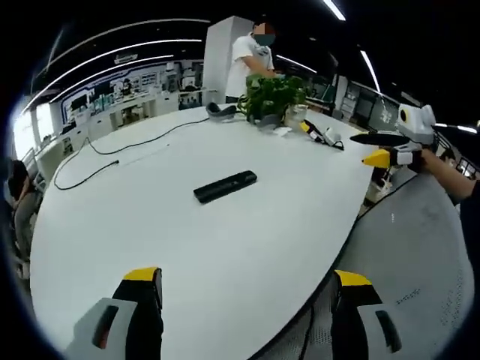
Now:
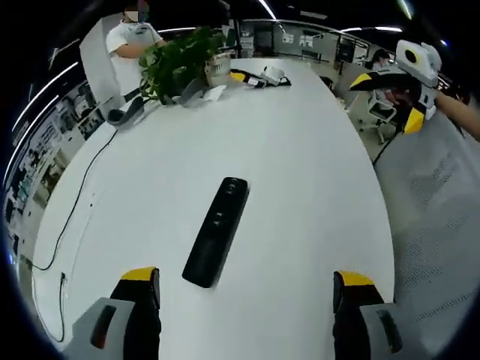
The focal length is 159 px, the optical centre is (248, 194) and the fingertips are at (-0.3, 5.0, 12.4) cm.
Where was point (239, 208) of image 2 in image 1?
[244, 184]
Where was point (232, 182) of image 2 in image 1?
[250, 173]
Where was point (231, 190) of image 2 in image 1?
[248, 177]
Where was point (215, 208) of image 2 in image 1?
[234, 178]
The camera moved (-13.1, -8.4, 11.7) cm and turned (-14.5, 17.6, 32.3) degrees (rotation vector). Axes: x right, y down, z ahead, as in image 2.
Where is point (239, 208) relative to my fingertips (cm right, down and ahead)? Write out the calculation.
In image 1: (244, 184)
Lens distortion: small
With the camera's turn undone = (244, 184) rotated by (14.5, -17.6, -32.3) degrees = (177, 161)
Shift in x = 177 − 239 = -62 px
Pixels from centre = 177 − 248 = -71 px
Depth = (focal length × move right − pixels from centre × move ahead) ÷ shift = (159 × (-13.1) − (-71) × 11.7) ÷ (-62) = (-2082.9 − (-830.7)) ÷ (-62) = -1252.2 ÷ (-62) = 20.2 cm
Right of the camera = (x − centre x) × depth ÷ focal length = (239 − 248) × 20.2 ÷ 159 = -1.1 cm
Down from the camera = (y − centre y) × depth ÷ focal length = (208 − 194) × 20.2 ÷ 159 = 1.8 cm
From the fingertips = (right, down, depth) − fingertips = (-1.1, 1.8, 20.2) − (-0.3, 5.0, 12.4) = (-0.8, -3.2, 7.8) cm
If I closed now, would that point be between the fingertips? no
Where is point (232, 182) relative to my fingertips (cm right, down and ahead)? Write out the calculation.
In image 1: (250, 173)
Lens distortion: small
With the camera's turn undone = (250, 173) rotated by (14.5, -17.6, -32.3) degrees = (175, 146)
Shift in x = 175 − 232 = -57 px
Pixels from centre = 175 − 248 = -73 px
Depth = (focal length × move right − pixels from centre × move ahead) ÷ shift = (159 × (-13.1) − (-73) × 11.7) ÷ (-57) = (-2082.9 − (-854.1)) ÷ (-57) = -1228.8 ÷ (-57) = 21.6 cm
Right of the camera = (x − centre x) × depth ÷ focal length = (232 − 248) × 21.6 ÷ 159 = -2.2 cm
Down from the camera = (y − centre y) × depth ÷ focal length = (182 − 194) × 21.6 ÷ 159 = -1.6 cm
From the fingertips = (right, down, depth) − fingertips = (-2.2, -1.6, 21.6) − (-0.3, 5.0, 12.4) = (-1.9, -6.6, 9.2) cm
If I closed now, would that point be between the fingertips? no
